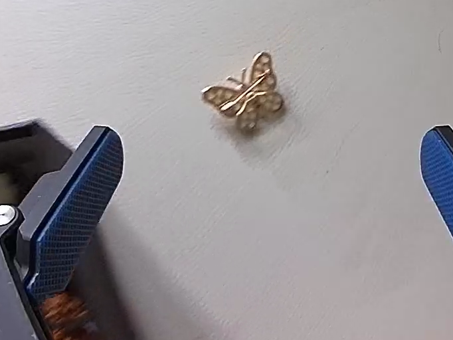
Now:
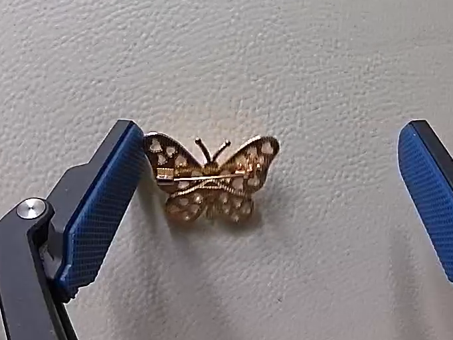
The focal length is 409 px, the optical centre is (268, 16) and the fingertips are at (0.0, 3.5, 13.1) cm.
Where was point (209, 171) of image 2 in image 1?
[244, 90]
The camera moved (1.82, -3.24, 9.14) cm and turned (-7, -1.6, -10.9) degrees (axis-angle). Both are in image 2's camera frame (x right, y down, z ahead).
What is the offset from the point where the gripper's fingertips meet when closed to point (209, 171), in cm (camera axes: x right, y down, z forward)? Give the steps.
Match in image 1: (244, 90)
Lens distortion: noticeable, but triangulation still works here
Without the rotation = (244, 90) rotated by (7, 1.6, 10.9) degrees = (247, 35)
Parallax in y = 35 − 171 = -136 px
Pixels from centre = 35 − 16 = 19 px
Depth = (focal length × move down − pixels from centre × move ahead) / parallax = (409 × (-3.24) − 19 × 9.14) / (-136) = (-1325.16 − 173.66) / (-136) = -1498.82 / (-136) = 11.0 cm
Right of the camera ≈ -1.7 cm
Down from the camera ≈ 4.4 cm
From the fingertips = (right, down, depth) − fingertips = (-1.7, 4.4, 11.0) − (0.0, 3.5, 13.1) = (-1.7, 0.9, -2.1) cm
If I closed now, would that point be between the fingertips? yes
